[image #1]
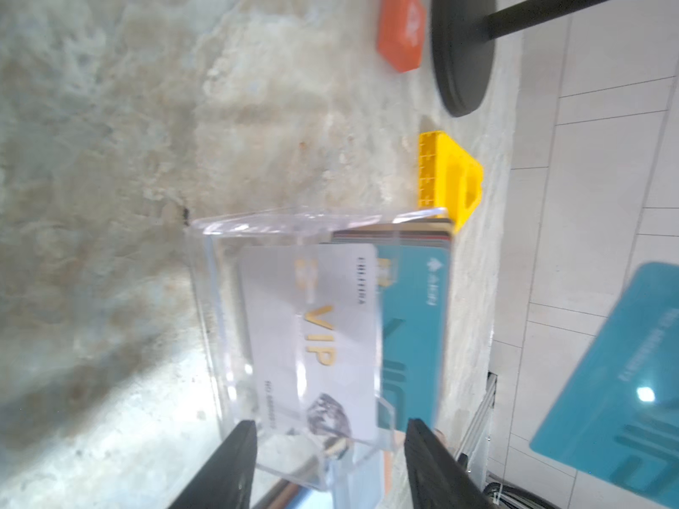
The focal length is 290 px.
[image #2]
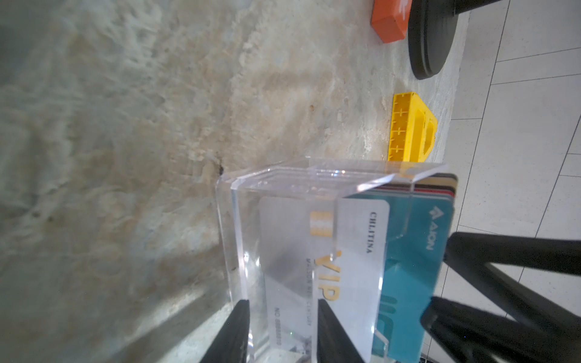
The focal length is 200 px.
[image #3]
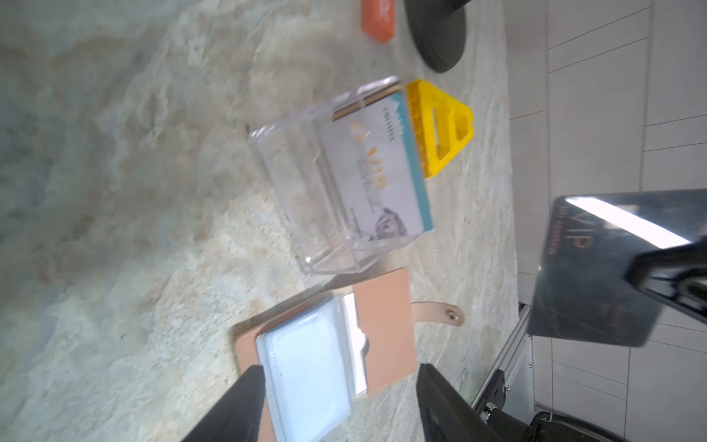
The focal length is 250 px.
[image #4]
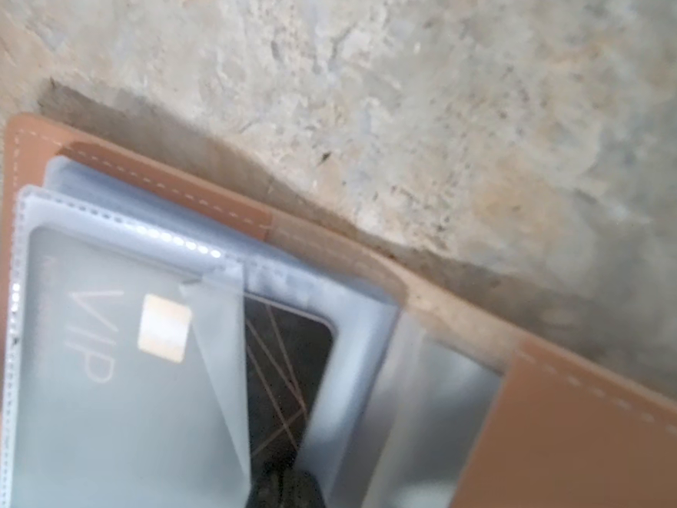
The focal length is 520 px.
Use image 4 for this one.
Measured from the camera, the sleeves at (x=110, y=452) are 116 millimeters away.
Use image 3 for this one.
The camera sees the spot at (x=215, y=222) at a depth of 154 millimeters.
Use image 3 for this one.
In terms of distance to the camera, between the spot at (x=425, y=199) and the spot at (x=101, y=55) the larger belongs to the spot at (x=425, y=199).
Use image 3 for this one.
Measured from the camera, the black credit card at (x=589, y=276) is 152 millimeters away.
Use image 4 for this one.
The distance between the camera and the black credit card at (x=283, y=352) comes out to 97 millimeters.
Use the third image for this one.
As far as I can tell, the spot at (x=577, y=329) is 164 millimeters from the camera.
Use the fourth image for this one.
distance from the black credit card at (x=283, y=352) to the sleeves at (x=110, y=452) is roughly 52 millimeters
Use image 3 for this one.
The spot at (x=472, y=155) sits 397 millimeters from the camera.
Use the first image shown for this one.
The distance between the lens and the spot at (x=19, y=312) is 71 millimeters.
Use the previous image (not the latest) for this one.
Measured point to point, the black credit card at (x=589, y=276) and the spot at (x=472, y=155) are 289 millimeters apart.
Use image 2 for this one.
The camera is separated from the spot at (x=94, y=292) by 62 millimeters.
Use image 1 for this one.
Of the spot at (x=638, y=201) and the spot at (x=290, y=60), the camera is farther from the spot at (x=638, y=201).
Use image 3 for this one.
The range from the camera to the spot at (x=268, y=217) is 176 millimeters.
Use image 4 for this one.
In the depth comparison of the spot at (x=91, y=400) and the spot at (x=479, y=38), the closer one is the spot at (x=479, y=38).
